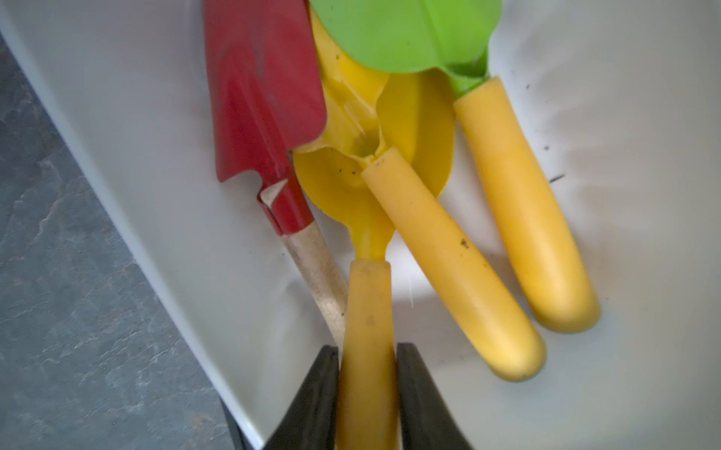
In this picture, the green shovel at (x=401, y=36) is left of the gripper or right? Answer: Right
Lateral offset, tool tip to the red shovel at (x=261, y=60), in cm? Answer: 3.9 cm left
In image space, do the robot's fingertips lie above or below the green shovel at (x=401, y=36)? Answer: Below
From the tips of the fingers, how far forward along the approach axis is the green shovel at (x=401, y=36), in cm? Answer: Roughly 4.3 cm
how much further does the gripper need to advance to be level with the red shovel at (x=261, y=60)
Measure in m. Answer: Roughly 0.048 m
